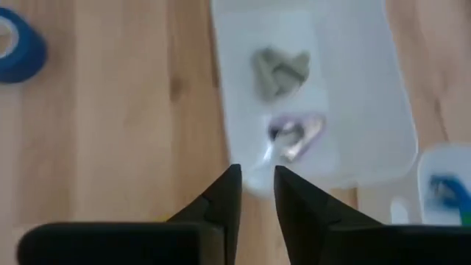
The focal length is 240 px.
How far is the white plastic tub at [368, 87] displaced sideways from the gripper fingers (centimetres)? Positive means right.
+13.4

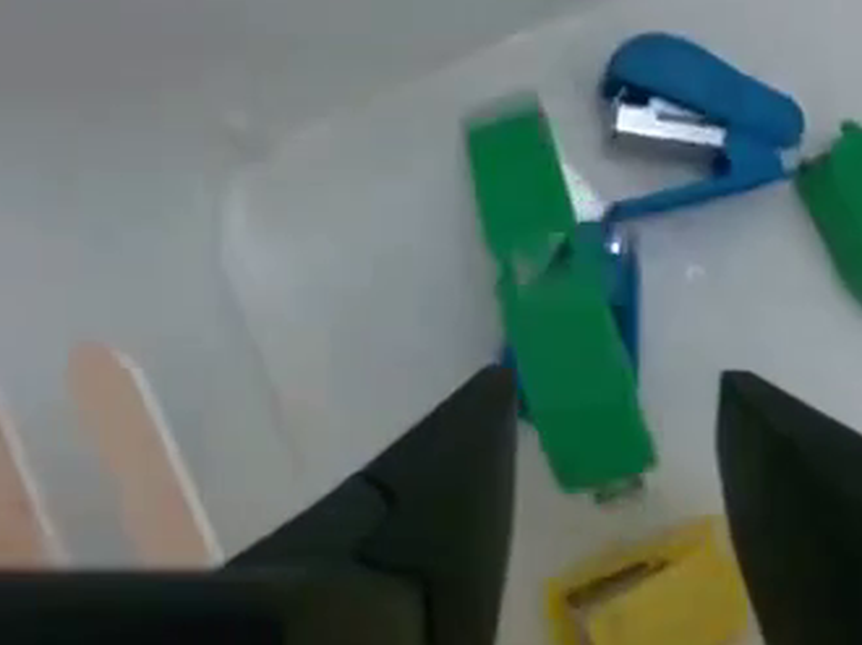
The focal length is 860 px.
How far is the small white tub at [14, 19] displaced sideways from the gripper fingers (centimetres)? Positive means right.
-7.2

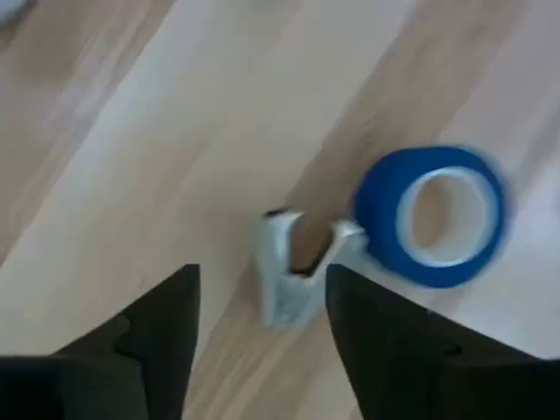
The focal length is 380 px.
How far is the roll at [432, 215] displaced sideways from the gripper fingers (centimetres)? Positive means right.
+8.5

